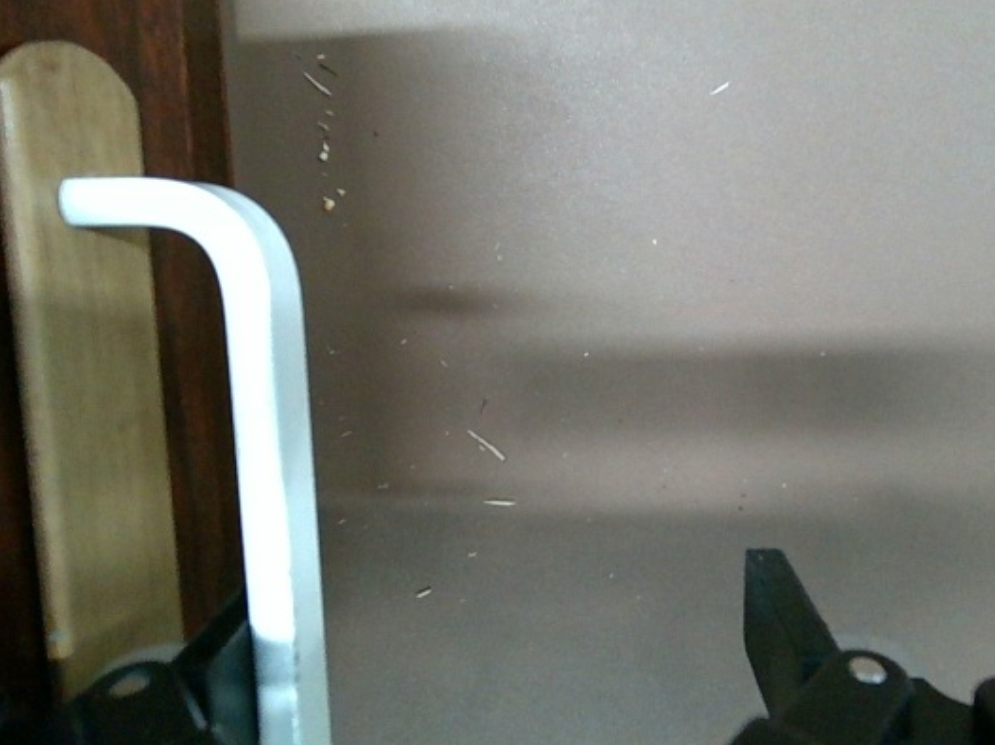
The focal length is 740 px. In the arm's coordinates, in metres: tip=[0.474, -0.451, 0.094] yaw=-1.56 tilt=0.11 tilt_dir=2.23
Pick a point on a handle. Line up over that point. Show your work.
Handle: at (273, 464)
Going straight down, the gripper lands at: (576, 425)
Gap right in the image: about -0.033 m
Gap up in the image: about 0.044 m (measured in the arm's xy plane; from this camera angle, the point appears below the landing spot)
Image right, in the arm's axes = (cos(yaw), sin(yaw)) = (cos(-1.56), sin(-1.56)) = (0.011, -1.000)
Image up, in the arm's axes = (-sin(yaw), cos(yaw)) = (1.000, 0.011)
Move = gap right * image right + gap up * image up = -0.033 * (0.011, -1.000) + 0.044 * (1.000, 0.011) = (0.044, 0.033) m
Goal = tip + move = (0.474, -0.451) + (0.044, 0.033) = (0.518, -0.418) m
Length of the move = sqrt(0.044^2 + 0.033^2) = 0.055 m
Lined up to begin with (within 0.02 m)? 0.055 >= 0.02, so no
